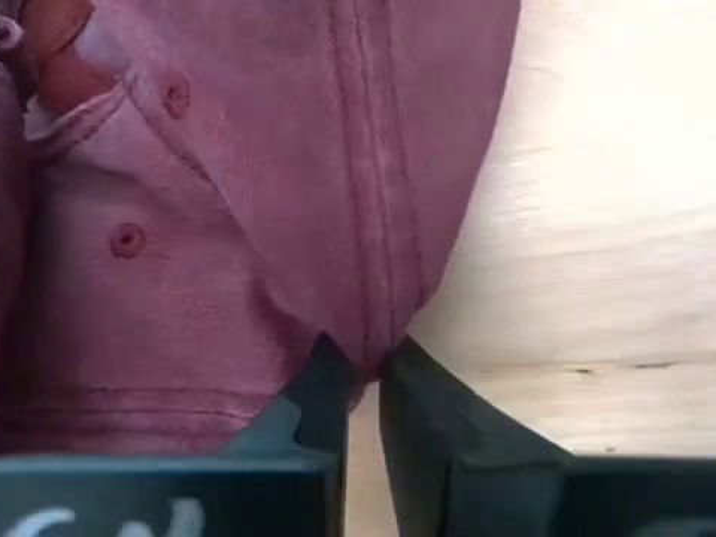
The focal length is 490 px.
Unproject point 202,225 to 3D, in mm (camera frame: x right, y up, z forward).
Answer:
(-37, 10, 112)

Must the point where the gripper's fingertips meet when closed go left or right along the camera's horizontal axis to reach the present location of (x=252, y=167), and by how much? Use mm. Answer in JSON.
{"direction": "left", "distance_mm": 26}

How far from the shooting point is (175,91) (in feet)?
0.348

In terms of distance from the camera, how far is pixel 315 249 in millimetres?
99

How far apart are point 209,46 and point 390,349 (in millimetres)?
74

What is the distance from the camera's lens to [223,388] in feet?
0.366

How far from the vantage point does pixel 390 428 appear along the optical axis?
95mm

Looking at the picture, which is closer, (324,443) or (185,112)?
(324,443)

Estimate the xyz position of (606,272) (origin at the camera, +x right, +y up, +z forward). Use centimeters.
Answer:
(4.8, -0.1, 9.8)

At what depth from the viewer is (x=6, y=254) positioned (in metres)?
0.112

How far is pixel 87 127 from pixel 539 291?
0.366 feet

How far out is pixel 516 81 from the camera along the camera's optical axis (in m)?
0.102

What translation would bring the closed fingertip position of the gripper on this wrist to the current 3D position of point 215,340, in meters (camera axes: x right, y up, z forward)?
(-0.037, 0.001, 0.002)

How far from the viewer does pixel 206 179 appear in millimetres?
110

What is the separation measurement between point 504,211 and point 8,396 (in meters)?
0.128

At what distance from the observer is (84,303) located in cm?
11.8

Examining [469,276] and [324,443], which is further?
[469,276]

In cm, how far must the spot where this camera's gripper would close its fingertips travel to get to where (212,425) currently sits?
4.2

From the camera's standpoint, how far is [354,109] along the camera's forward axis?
0.316 ft

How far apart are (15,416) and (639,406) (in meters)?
0.143

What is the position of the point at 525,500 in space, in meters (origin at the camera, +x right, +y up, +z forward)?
(0.016, -0.023, 0.048)

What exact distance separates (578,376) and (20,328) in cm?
13.2

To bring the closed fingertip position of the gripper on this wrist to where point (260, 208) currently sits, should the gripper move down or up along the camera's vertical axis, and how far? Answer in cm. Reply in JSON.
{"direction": "up", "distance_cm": 3.1}

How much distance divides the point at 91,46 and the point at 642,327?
13.8 cm

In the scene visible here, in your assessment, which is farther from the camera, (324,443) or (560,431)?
(560,431)
